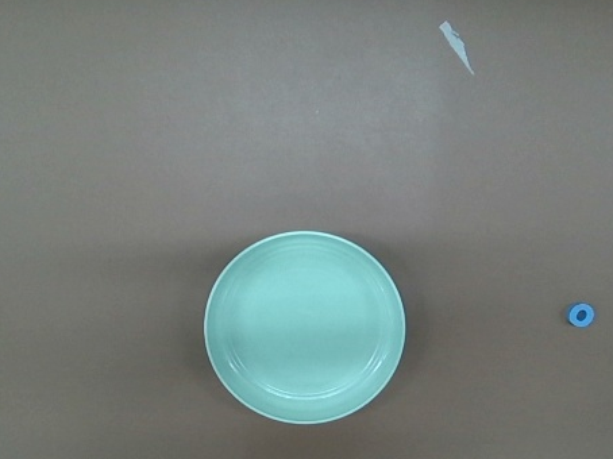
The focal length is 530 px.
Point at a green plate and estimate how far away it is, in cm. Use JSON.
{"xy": [305, 324], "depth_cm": 53.6}
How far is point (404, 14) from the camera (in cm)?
47.9
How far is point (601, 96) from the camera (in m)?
0.492
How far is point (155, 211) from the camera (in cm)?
51.8
